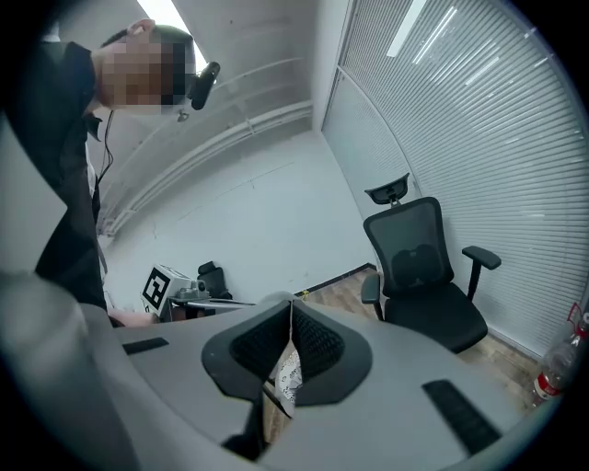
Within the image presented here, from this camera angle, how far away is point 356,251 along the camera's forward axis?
2183 mm

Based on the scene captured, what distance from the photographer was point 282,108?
1647 mm

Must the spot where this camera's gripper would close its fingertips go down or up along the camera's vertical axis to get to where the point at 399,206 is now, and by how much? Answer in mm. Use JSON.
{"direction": "up", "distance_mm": 240}

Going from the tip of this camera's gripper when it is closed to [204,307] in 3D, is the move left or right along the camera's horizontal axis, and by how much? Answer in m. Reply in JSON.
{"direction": "left", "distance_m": 0.123}

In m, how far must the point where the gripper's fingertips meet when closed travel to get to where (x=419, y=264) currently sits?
0.992

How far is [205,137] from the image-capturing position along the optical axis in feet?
6.321

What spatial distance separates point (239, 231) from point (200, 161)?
4.597 ft

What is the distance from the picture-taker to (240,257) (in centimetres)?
228.8

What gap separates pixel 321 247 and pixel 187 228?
254.5 centimetres

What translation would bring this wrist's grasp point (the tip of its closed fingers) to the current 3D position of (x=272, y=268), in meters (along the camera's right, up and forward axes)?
(-0.350, -0.515, 2.166)

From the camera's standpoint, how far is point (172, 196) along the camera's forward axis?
2328 millimetres

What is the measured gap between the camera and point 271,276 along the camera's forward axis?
2.280m

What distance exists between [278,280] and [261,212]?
1.155 meters

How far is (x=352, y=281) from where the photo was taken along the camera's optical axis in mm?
2064

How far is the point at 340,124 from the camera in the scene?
140.3 centimetres

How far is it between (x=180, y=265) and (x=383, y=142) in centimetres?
367.1

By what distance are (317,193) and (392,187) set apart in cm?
138.9

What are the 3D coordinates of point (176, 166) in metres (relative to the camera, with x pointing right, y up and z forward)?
(-2.000, 1.155, 1.809)

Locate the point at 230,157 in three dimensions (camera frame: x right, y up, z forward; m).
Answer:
(-1.161, 1.392, 2.234)

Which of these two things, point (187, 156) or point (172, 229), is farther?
point (172, 229)

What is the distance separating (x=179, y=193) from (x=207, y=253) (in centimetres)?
138.6

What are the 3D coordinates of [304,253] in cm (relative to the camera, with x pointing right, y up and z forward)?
(15.9, -31.3, 223.6)

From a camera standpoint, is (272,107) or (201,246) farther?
(201,246)

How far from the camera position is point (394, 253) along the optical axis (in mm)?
795

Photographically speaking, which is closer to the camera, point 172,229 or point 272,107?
point 272,107
